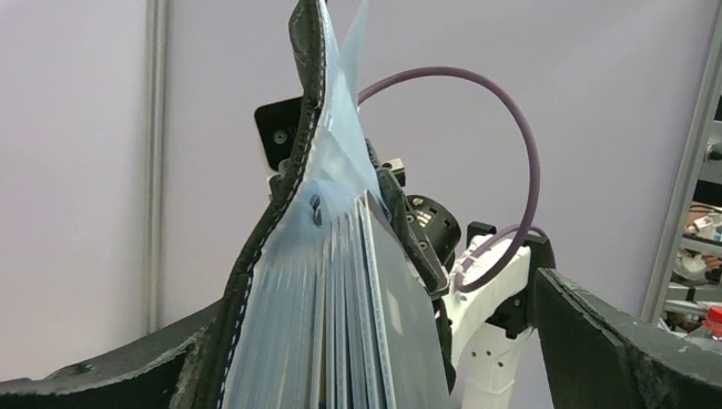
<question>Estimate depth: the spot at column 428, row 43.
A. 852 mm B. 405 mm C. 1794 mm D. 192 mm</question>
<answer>A</answer>
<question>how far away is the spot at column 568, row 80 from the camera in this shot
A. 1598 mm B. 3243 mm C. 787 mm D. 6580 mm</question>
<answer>C</answer>
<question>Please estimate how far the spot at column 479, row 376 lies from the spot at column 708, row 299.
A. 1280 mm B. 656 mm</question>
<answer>B</answer>
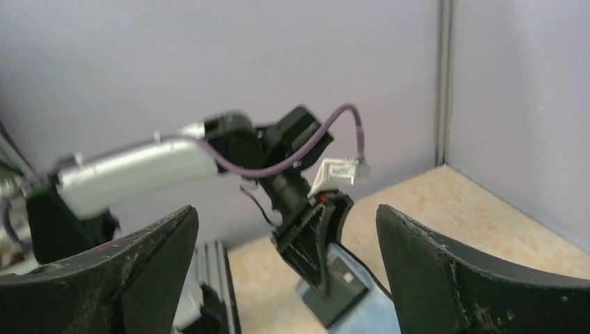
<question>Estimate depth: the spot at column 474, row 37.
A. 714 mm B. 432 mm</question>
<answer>A</answer>
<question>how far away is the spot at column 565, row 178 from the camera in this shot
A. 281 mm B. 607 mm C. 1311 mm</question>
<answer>B</answer>
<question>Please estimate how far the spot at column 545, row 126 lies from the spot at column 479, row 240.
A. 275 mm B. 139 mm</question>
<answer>A</answer>
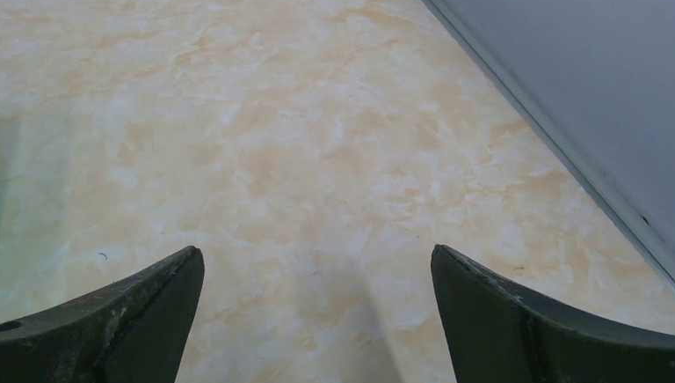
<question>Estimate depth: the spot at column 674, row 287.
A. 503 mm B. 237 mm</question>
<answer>B</answer>
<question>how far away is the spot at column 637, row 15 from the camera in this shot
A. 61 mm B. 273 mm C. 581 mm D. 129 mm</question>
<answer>B</answer>
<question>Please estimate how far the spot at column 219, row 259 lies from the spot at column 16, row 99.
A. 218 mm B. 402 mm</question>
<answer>A</answer>
